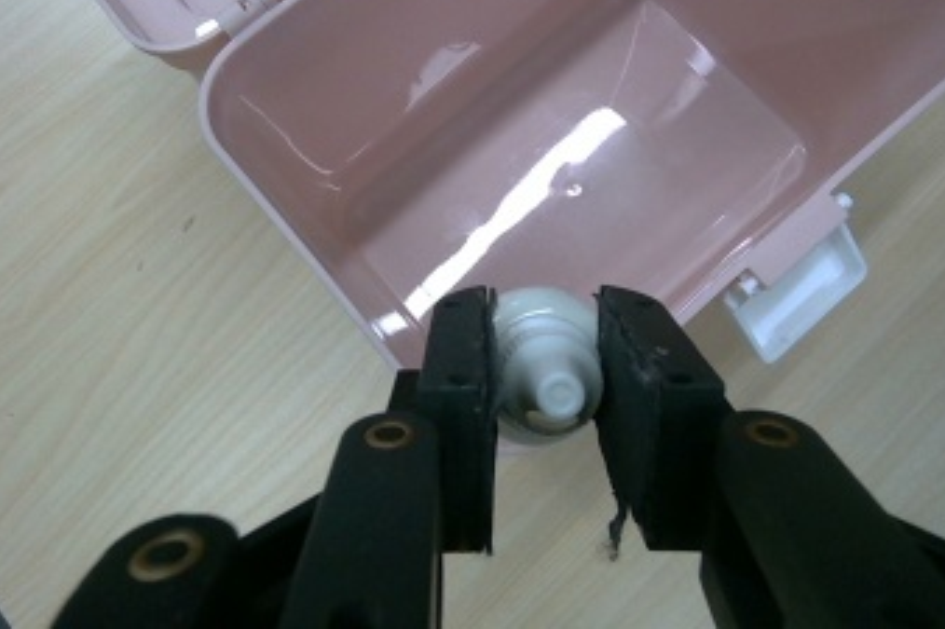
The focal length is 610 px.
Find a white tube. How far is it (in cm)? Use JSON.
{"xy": [543, 364], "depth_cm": 8.8}
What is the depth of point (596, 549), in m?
0.276
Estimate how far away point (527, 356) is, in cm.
9.0
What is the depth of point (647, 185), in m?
0.305
